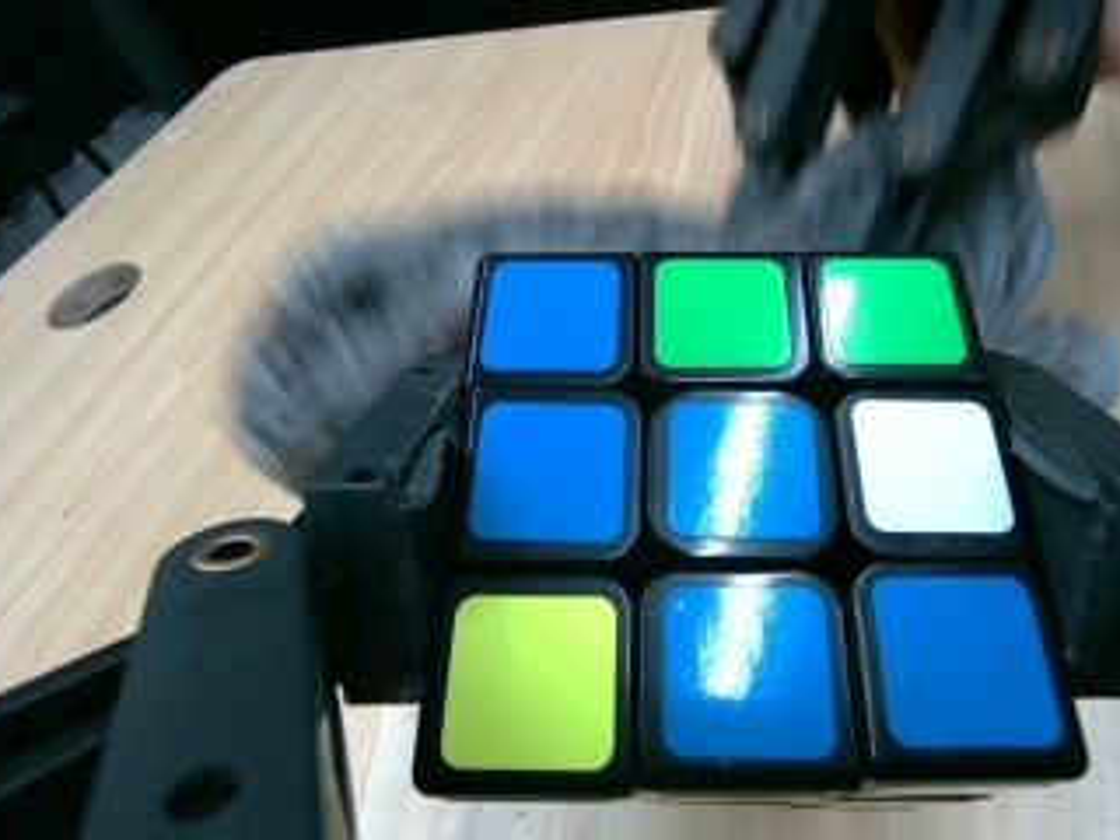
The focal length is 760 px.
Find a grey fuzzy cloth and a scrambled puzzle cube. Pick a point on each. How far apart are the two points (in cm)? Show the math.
Grey fuzzy cloth: pixel (369, 306), depth ≈ 9.3 cm
Scrambled puzzle cube: pixel (743, 617), depth ≈ 7.5 cm
Gap in the image plane ≈ 5.5 cm
Depth gap = 9.3 − 7.5 = 1.8 cm
Distance = √(gap in the image plane² + depth gap²) = √(5.5² + 1.8²) = 5.8 cm
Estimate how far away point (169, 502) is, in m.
0.283
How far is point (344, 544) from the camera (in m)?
0.071
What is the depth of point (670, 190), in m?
0.342
